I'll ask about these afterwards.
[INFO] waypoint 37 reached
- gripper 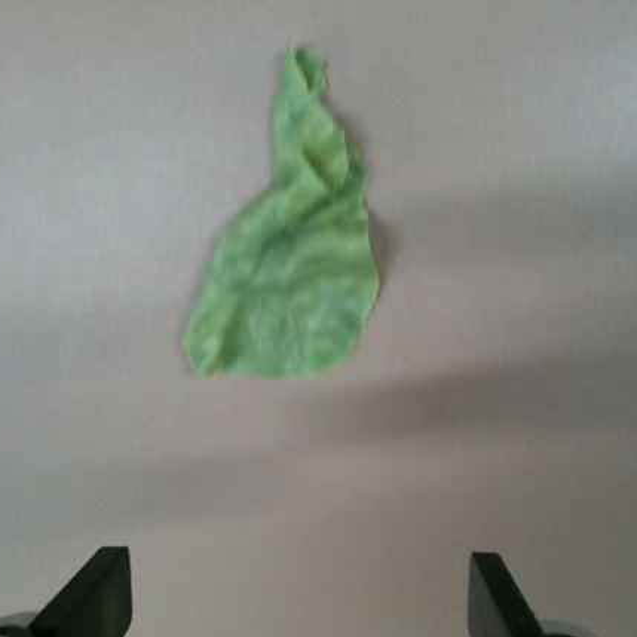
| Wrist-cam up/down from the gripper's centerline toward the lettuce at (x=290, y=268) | up |
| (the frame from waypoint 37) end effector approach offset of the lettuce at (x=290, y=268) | 10.9 cm |
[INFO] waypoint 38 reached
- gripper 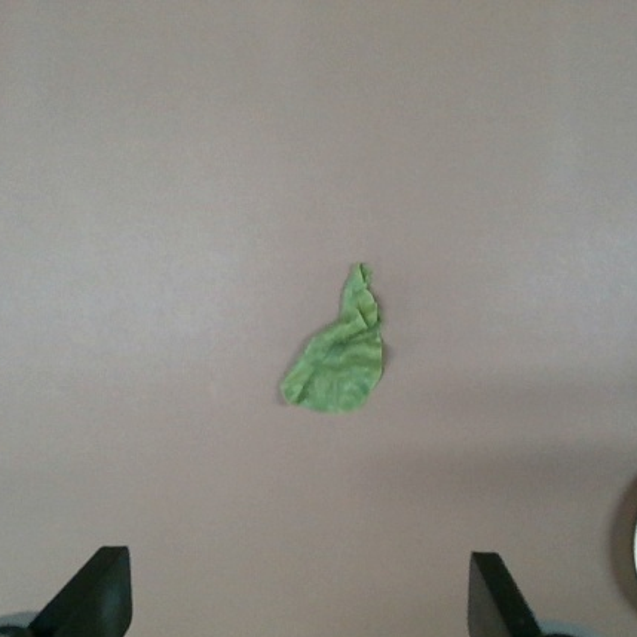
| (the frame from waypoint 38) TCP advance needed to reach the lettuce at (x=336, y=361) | 39.6 cm |
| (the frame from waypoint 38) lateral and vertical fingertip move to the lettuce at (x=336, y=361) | 0.9 cm to the right, 2.9 cm up |
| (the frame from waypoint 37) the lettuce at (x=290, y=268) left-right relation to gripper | left |
